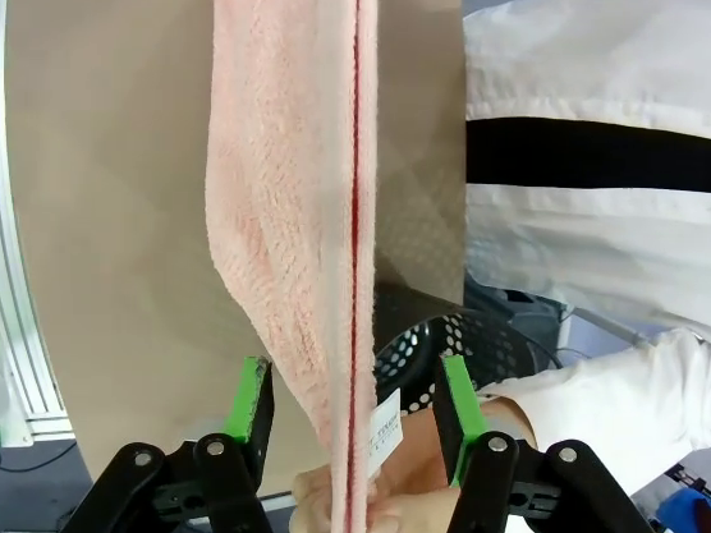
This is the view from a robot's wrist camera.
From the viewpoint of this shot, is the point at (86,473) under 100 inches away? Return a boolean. True
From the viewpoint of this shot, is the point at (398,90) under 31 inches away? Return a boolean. True
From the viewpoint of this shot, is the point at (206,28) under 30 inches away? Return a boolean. True
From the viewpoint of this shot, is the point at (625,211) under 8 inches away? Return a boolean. False
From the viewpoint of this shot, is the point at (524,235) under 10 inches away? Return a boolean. False
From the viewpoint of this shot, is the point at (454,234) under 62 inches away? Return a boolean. True
